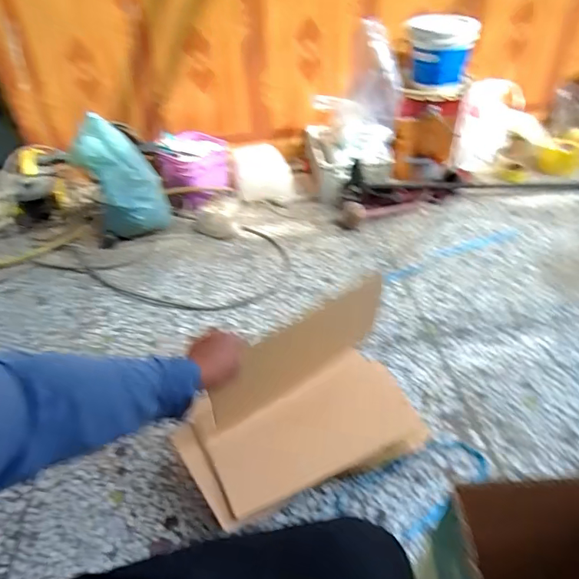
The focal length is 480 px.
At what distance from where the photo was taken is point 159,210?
1509 millimetres

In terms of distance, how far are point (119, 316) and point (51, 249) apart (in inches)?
17.52

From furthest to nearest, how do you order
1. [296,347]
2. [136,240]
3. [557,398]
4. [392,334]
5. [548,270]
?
[136,240] > [548,270] > [392,334] > [557,398] > [296,347]

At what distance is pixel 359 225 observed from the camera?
1.480 meters

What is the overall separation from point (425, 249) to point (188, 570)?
1.169m

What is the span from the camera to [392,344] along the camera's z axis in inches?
45.23

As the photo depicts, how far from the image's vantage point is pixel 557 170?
1685mm

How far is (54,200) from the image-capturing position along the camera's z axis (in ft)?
5.351

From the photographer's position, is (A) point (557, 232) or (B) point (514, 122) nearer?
(A) point (557, 232)

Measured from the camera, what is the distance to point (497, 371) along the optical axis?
41.98 inches

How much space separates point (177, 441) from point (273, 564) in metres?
0.511

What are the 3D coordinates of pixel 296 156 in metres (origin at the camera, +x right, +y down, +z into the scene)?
(0.028, -0.512, 1.836)

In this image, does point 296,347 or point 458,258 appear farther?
point 458,258

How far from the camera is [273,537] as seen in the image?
0.411 metres

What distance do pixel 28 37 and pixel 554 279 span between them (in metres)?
1.807

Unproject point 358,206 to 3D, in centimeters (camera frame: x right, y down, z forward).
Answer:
(22.0, -26.4, 151.4)

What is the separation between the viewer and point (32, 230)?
1.605m

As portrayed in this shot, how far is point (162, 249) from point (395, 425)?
93.2cm

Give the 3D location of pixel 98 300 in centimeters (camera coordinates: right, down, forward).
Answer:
(-53.0, 3.1, 132.6)

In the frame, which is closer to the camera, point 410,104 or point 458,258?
point 458,258

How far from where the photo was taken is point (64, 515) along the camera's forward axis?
87.8cm

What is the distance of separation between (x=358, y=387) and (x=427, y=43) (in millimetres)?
1109

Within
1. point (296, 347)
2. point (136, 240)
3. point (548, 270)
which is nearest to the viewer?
point (296, 347)
